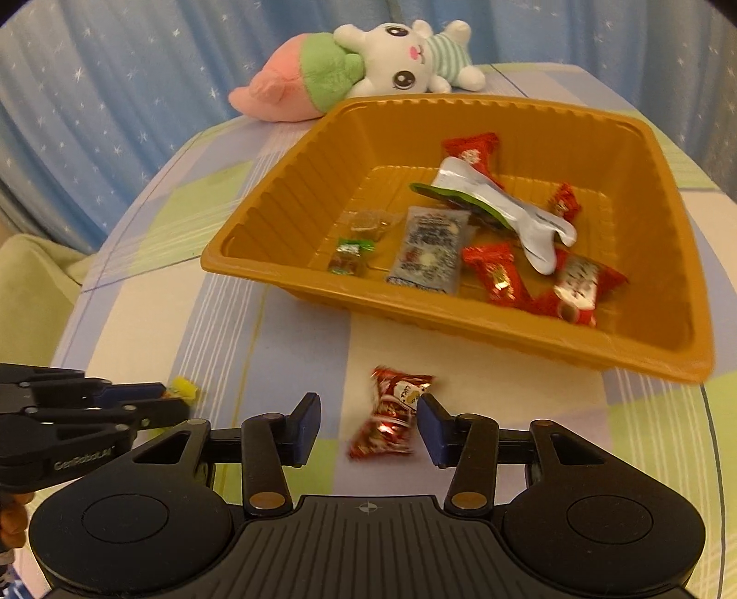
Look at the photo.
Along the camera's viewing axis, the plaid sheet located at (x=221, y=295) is 10.7 inches out.
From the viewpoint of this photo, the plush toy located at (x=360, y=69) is 14.3 inches away.
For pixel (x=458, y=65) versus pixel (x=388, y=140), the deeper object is pixel (x=458, y=65).
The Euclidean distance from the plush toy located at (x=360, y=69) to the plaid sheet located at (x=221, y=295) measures 13.3 inches.
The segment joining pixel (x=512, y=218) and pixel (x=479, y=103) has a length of 4.3 inches.
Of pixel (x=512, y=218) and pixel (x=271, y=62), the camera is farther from pixel (x=271, y=62).
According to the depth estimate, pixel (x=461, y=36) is 13.4 inches from the camera.
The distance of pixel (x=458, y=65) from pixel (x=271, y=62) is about 10.0 inches.
